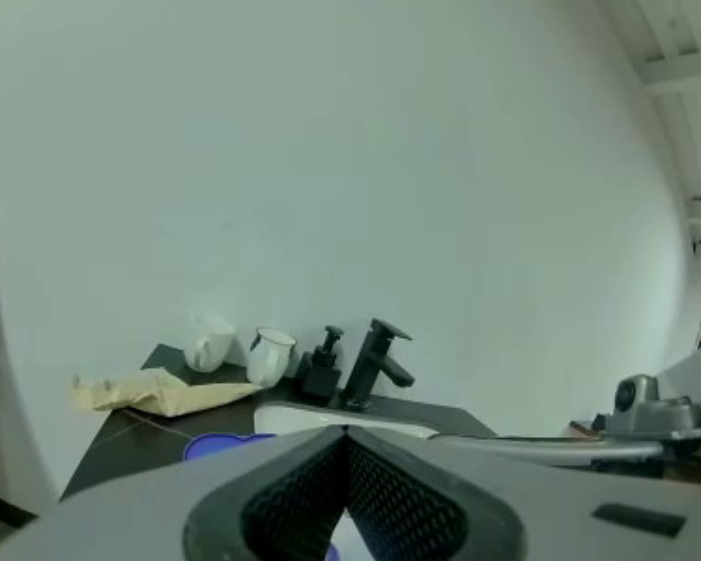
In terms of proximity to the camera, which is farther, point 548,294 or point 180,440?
point 548,294

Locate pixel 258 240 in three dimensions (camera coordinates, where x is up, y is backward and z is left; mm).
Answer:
(74, -492, 165)

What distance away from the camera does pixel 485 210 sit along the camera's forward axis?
0.642 m

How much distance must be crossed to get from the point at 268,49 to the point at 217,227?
1.160 feet

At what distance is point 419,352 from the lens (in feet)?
2.142

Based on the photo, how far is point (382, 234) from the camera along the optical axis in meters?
0.570

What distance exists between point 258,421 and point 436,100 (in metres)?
0.715

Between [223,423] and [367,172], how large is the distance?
49.9 centimetres

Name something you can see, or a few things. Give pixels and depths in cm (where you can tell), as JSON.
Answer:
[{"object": "black faucet", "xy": [384, 359], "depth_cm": 51.6}, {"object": "lid", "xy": [212, 445]}]

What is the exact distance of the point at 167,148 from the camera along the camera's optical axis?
0.409 m

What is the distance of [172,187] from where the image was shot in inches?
16.70

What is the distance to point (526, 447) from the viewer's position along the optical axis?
9.6 centimetres

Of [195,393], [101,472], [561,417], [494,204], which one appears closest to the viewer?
[101,472]

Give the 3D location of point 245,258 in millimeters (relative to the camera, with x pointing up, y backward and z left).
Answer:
(40, -488, 188)

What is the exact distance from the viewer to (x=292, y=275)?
0.523 m

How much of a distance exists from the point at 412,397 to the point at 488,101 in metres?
0.762

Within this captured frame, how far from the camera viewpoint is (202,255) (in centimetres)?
46.0

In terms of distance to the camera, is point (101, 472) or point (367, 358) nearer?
point (101, 472)
